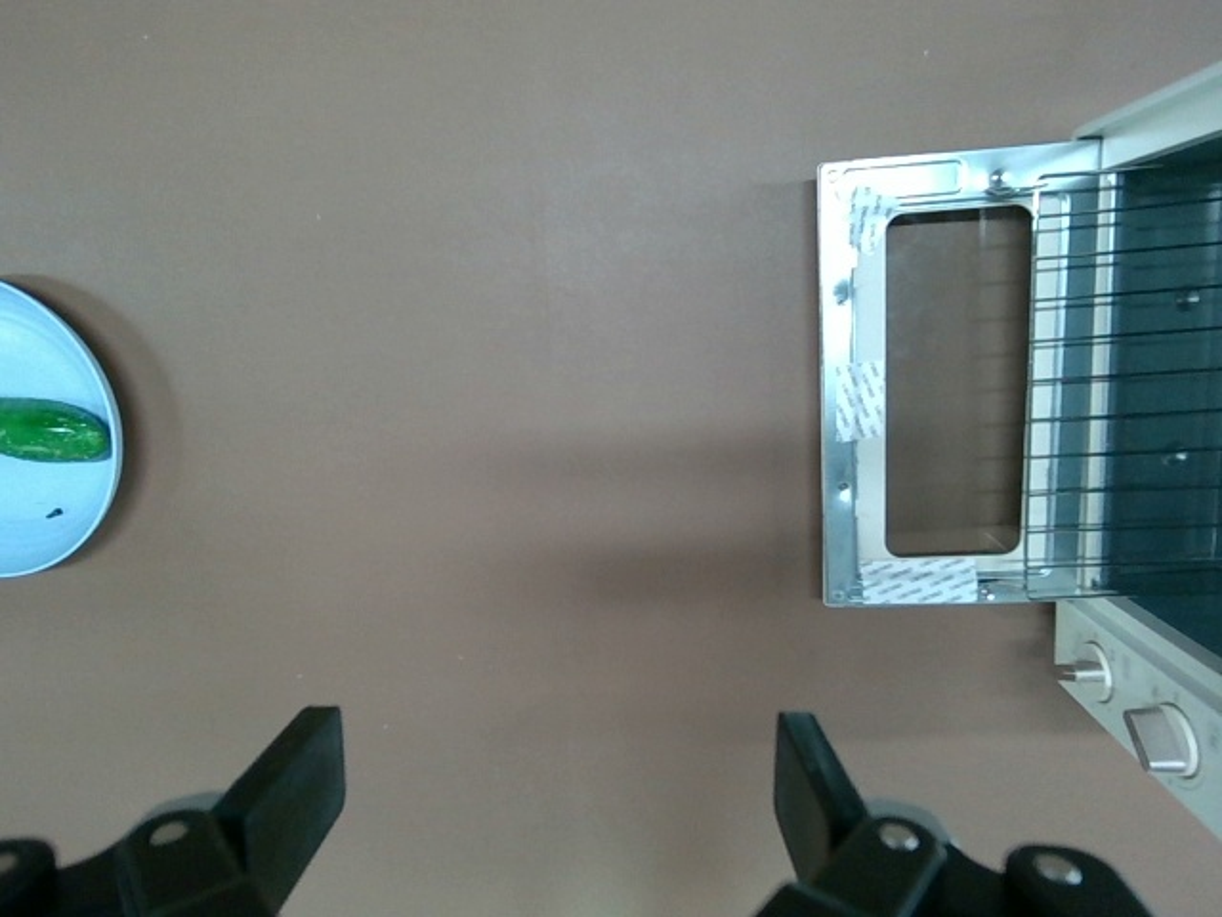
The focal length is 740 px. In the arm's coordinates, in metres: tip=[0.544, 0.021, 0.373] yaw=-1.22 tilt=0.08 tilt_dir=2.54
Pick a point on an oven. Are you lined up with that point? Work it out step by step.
Oven: pixel (1165, 633)
Where the gripper would land: (643, 440)
Error right in the picture ~ 0.285 m
Error up in the picture ~ -0.087 m
Picture right, in the arm's axes = (cos(yaw), sin(yaw)) = (cos(-1.22), sin(-1.22)) = (0.344, -0.939)
Picture up, in the arm's axes = (-sin(yaw), cos(yaw)) = (0.939, 0.344)
Move = error right * picture right + error up * picture up = 0.285 * (0.344, -0.939) + (-0.087) * (0.939, 0.344) = (0.016, -0.298) m
Target = tip + move = (0.544, 0.021) + (0.016, -0.298) = (0.560, -0.277) m
Distance to move = sqrt(0.016**2 + (-0.298)**2) = 0.298 m
Lined up (within 0.02 m)? 0.298 >= 0.02, so no
